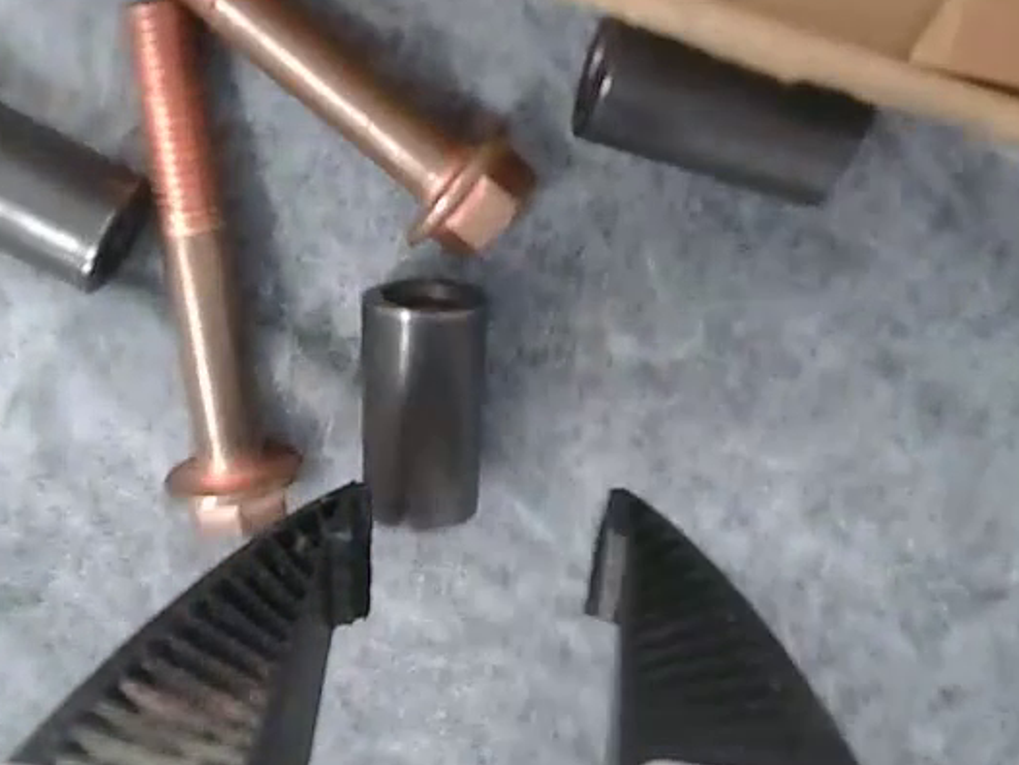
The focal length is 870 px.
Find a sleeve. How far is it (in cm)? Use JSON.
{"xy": [421, 403], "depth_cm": 12.3}
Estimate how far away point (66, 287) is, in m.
0.133
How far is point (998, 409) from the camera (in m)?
0.140
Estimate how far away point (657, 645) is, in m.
0.096
